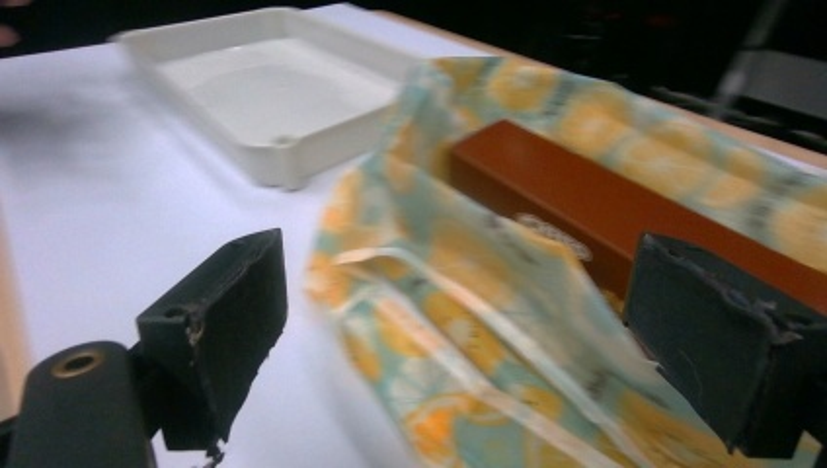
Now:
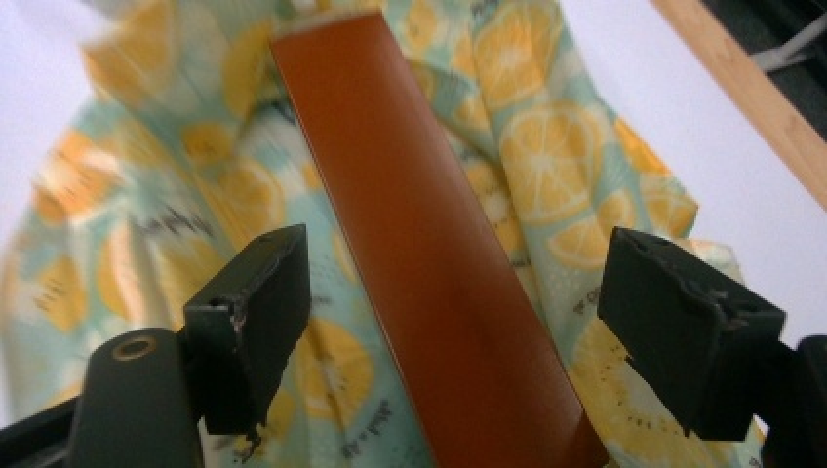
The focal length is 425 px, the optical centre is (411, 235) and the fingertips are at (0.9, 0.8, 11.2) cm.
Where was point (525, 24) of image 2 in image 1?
[594, 104]
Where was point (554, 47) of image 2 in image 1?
[625, 104]
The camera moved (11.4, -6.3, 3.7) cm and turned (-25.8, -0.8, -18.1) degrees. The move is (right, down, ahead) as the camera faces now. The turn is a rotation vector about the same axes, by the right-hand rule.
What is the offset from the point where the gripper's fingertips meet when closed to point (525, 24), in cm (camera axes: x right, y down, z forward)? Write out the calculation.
Match in image 1: (594, 104)
Lens distortion: small
Corrected for the turn = (594, 104) rotated by (25.8, 0.8, 18.1) degrees = (724, -64)
Shift in x = 724 − 525 = 199 px
Pixels from centre = 724 − 411 = 313 px
Depth = (focal length × move right − pixels from centre × move ahead) ÷ shift = (425 × 11.4 − 313 × 3.7) ÷ 199 = (4845 − 1158.1) ÷ 199 = 3686.9 ÷ 199 = 18.5 cm
Right of the camera = (x − centre x) × depth ÷ focal length = (525 − 411) × 18.5 ÷ 425 = 5.0 cm
Down from the camera = (y − centre y) × depth ÷ focal length = (24 − 235) × 18.5 ÷ 425 = -9.2 cm
Offset = (right, down, depth) − fingertips = (5.0, -9.2, 18.5) − (0.9, 0.8, 11.2) = (4.1, -10.0, 7.3) cm
Between the fingers? no
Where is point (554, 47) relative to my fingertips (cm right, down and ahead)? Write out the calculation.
Match in image 1: (625, 104)
Lens distortion: small
Corrected for the turn = (625, 104) rotated by (25.8, 0.8, 18.1) degrees = (759, -51)
Shift in x = 759 − 554 = 205 px
Pixels from centre = 759 − 411 = 348 px
Depth = (focal length × move right − pixels from centre × move ahead) ÷ shift = (425 × 11.4 − 348 × 3.7) ÷ 205 = (4845 − 1287.6) ÷ 205 = 3557.4 ÷ 205 = 17.4 cm
Right of the camera = (x − centre x) × depth ÷ focal length = (554 − 411) × 17.4 ÷ 425 = 5.9 cm
Down from the camera = (y − centre y) × depth ÷ focal length = (47 − 235) × 17.4 ÷ 425 = -7.7 cm
Offset = (right, down, depth) − fingertips = (5.9, -7.7, 17.4) − (0.9, 0.8, 11.2) = (5.0, -8.5, 6.2) cm
Between the fingers? no
